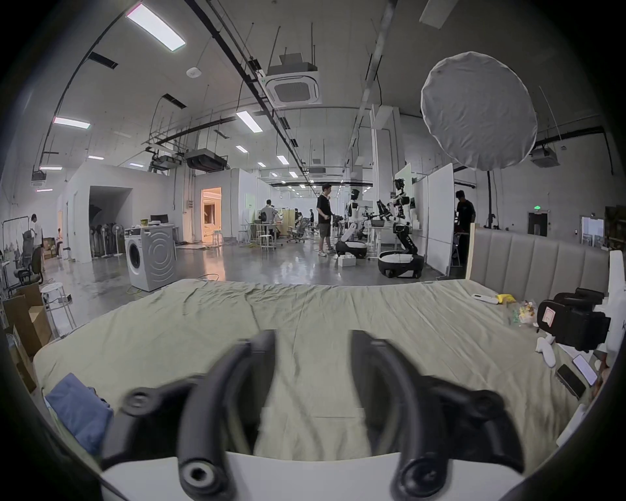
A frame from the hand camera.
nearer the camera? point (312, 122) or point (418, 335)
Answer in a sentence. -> Point (418, 335) sits closer.
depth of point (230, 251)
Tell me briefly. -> Looks like 497 cm.
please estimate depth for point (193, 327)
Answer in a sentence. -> Its depth is about 53 cm.
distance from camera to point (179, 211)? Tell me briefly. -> 592 cm from the camera.
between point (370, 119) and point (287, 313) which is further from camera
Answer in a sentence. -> That would be point (370, 119).
